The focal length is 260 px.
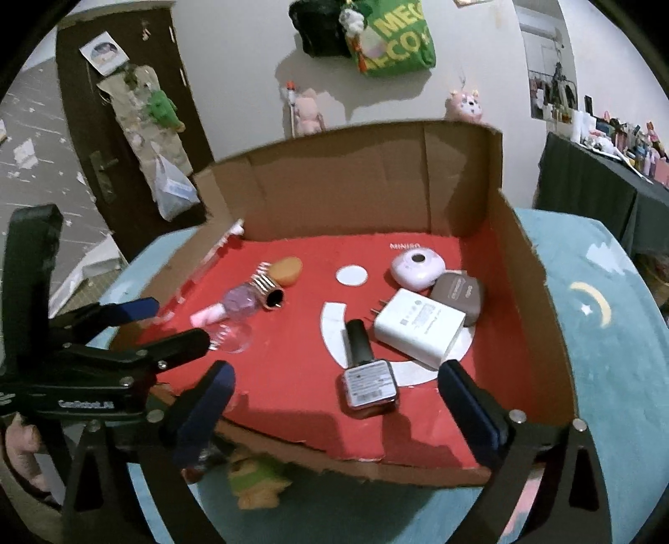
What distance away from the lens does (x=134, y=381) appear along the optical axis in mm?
80

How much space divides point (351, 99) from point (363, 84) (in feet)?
0.321

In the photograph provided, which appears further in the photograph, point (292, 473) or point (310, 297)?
point (310, 297)

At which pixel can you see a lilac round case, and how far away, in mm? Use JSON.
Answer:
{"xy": [418, 266], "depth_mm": 224}

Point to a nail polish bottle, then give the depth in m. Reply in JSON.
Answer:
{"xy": [368, 377], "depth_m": 0.159}

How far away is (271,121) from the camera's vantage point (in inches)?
42.90

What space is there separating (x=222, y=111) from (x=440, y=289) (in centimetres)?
150.8

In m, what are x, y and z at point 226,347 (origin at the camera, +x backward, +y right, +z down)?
(-0.226, -0.104, 0.054)

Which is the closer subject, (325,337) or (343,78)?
(325,337)

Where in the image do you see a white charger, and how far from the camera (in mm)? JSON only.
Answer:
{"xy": [418, 324], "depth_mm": 175}

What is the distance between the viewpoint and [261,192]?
1.029 ft

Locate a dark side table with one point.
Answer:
[606,188]

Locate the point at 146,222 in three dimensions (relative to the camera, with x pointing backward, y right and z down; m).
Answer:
(-0.944, -0.892, -0.320)

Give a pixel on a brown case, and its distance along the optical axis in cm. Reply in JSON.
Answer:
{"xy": [458, 297], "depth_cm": 19.3}

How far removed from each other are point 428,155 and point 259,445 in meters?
0.286

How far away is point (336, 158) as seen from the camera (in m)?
0.259

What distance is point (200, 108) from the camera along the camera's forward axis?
1064mm

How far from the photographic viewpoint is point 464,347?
179mm

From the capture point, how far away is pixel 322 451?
5.43 inches

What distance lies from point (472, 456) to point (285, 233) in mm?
334

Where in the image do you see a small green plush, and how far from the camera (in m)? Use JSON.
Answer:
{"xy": [255, 481], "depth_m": 0.112}

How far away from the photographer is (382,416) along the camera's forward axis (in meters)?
0.157

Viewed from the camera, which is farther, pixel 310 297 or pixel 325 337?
pixel 310 297
